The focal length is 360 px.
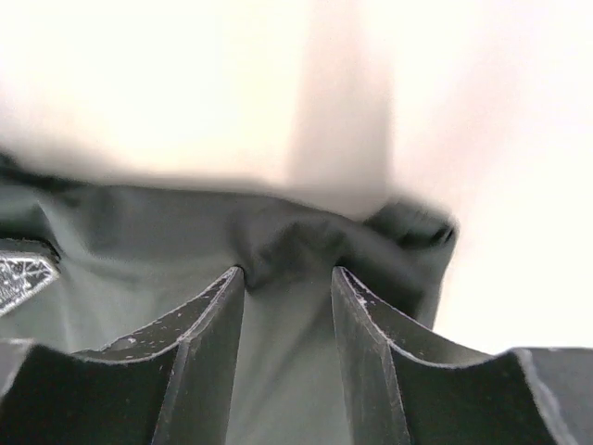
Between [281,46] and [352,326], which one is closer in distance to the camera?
[352,326]

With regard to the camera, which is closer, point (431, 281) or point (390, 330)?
point (390, 330)

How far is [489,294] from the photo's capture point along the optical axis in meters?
0.157

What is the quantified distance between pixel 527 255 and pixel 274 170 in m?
0.112

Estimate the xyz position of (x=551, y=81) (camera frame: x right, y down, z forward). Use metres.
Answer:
(0.092, -0.052, 0.130)

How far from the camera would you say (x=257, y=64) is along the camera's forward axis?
0.492 feet

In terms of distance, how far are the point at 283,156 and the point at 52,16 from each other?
0.404 ft

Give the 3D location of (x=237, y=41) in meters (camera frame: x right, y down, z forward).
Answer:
(-0.024, -0.076, 0.149)

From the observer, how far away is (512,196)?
144 millimetres

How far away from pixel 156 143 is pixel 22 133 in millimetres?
76

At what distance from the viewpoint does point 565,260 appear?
0.146 metres

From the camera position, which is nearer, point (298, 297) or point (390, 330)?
point (390, 330)

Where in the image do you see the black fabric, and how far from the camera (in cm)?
(140, 233), 17.3 cm

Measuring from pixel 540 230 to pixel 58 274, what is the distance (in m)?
0.216

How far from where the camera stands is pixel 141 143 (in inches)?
6.74

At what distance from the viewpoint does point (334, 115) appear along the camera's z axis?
0.490 ft

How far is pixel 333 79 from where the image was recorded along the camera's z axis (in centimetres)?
14.5

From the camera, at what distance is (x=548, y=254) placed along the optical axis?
147 millimetres
